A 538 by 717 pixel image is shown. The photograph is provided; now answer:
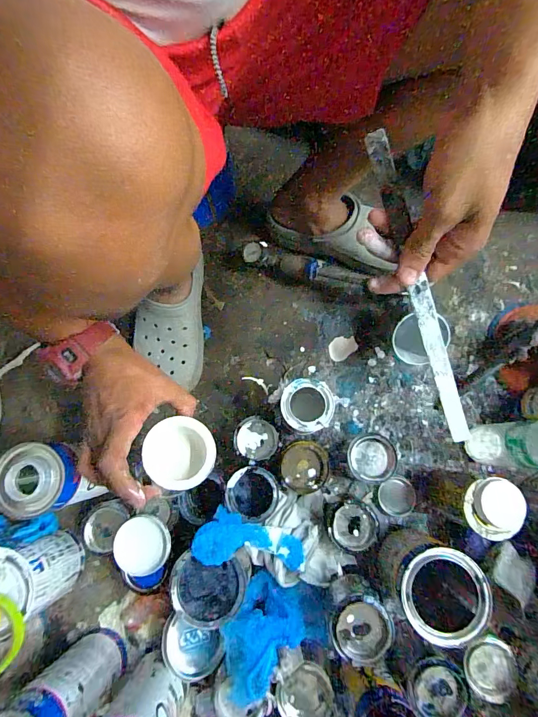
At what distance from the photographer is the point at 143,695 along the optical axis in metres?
0.45

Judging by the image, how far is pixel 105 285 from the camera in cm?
19.1

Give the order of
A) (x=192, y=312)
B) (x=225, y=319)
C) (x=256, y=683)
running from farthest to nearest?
(x=225, y=319) → (x=192, y=312) → (x=256, y=683)

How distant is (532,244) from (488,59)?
554mm

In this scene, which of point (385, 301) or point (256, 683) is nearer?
point (256, 683)

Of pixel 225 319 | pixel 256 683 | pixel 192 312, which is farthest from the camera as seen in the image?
pixel 225 319

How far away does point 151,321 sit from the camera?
0.60 metres

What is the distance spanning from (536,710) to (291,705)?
296 millimetres

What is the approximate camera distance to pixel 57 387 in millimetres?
643

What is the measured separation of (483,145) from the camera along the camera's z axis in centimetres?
24.3

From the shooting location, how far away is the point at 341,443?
2.031 feet

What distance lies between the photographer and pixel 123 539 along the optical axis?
51.4 cm

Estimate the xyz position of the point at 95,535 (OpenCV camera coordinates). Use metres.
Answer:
(-0.249, 0.256, 0.530)

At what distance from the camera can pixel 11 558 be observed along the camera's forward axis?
0.46 m

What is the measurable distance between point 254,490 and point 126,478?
0.895 ft

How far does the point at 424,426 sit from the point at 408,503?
0.13 m

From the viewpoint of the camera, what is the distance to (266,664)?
0.45m

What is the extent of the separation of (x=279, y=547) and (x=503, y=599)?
313mm

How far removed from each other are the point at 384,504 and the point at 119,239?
567mm

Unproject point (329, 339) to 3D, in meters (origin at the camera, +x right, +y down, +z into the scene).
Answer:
(0.110, -0.035, 0.663)

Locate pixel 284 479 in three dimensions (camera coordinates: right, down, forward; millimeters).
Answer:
(23, 178, 542)

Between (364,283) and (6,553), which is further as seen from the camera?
(364,283)

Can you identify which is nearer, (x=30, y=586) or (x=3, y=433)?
(x=30, y=586)
